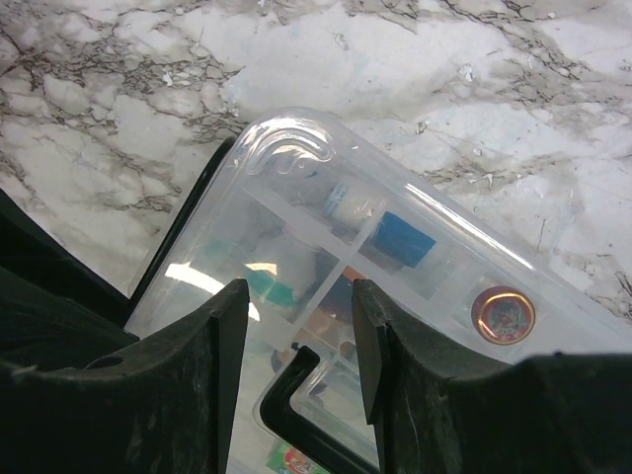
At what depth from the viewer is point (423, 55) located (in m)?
0.256

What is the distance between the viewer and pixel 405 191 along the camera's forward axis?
15.0cm

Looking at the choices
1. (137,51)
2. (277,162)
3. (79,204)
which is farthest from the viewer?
(79,204)

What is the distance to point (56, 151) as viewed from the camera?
0.301 metres

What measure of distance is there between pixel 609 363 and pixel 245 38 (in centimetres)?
28.9

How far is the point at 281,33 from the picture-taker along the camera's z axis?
265 millimetres

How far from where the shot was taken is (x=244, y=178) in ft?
0.499

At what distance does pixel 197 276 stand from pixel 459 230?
0.351 feet

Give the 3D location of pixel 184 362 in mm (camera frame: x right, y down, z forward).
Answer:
(-26, 24, 76)

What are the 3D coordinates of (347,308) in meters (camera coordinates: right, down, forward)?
(0.012, 0.028, 0.158)

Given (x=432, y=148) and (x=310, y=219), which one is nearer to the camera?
(x=310, y=219)

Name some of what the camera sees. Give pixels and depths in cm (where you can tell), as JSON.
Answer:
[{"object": "clear lid", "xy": [415, 227]}, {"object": "black handle", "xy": [287, 396], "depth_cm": 16.3}]

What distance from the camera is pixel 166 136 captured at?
28.8 centimetres

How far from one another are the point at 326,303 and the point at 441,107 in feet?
0.569

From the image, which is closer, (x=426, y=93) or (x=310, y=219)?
(x=310, y=219)

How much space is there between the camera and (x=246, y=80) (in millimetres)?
274

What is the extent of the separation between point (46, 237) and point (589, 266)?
12.55 inches

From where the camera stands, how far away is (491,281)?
0.156 m
